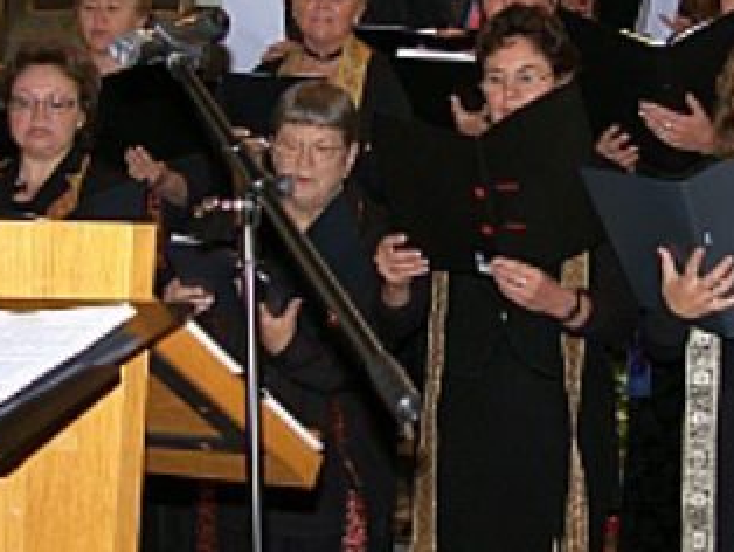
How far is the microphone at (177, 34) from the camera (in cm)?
309.8
